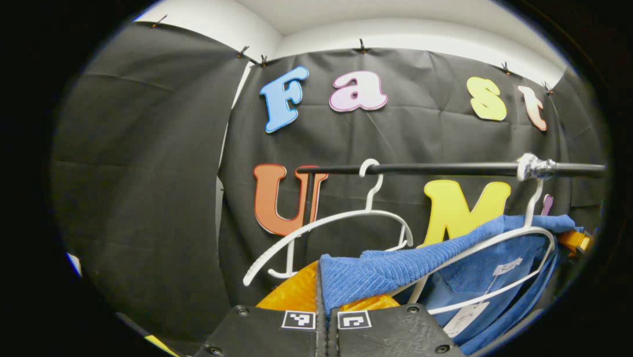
1. In terms of depth, which comes first from the camera: point (458,272) or the black rail at (451,168)?
The closer one is point (458,272).
2. What's the z-distance of point (284,163) from the camera in cm?
67.0 centimetres.
3. nearer the camera? point (353,139) or the garment at (376,272)
The garment at (376,272) is the nearer one.
4. Which of point (319,242) and point (217,150) is the camera farther from?
Point (217,150) sits farther back.
5. the depth at point (387,146) in cm?
Approximately 55.8 centimetres.
6. what is distance of point (300,76) to the camera
(Unit: cm)
I'd estimate 68.4 centimetres.
